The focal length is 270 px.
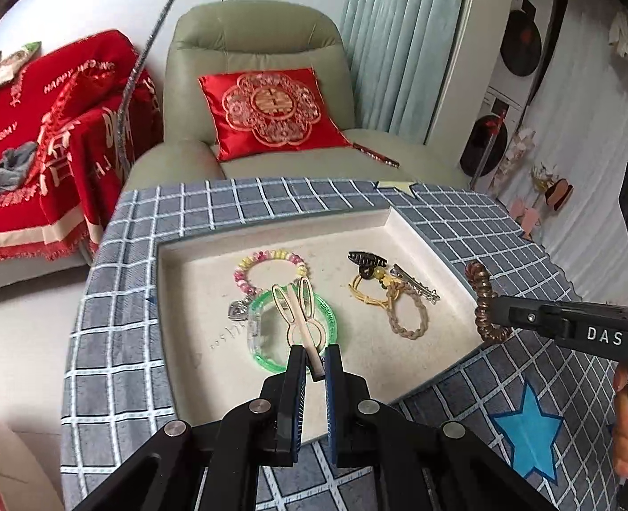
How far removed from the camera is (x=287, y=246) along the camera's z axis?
0.31 m

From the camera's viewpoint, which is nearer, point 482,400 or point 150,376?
point 150,376

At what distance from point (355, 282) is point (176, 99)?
936 millimetres

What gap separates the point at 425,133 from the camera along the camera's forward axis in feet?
3.29

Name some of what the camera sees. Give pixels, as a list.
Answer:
- rabbit hair clip (299, 319)

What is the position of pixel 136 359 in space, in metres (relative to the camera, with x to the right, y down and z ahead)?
(-0.153, 0.085, 0.186)

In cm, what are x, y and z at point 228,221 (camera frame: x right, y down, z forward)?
(-10.7, -4.5, 33.6)

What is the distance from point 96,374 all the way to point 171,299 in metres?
0.10

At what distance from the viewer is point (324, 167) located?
0.70 metres

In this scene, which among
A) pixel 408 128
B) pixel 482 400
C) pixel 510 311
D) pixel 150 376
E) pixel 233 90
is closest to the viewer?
pixel 510 311

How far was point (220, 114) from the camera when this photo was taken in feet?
2.39

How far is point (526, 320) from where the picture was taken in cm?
13.0

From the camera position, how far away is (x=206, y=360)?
196 mm

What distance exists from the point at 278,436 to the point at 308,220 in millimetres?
263

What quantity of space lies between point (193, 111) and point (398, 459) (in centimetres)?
102.6

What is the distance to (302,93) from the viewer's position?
2.654ft

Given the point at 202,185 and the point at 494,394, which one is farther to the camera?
the point at 202,185

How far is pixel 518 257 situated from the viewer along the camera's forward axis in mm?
396
